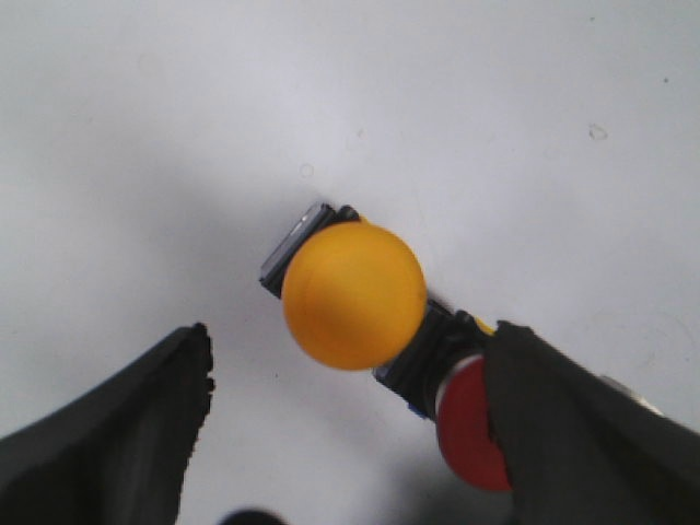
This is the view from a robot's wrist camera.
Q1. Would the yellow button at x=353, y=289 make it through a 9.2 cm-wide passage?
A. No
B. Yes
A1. B.

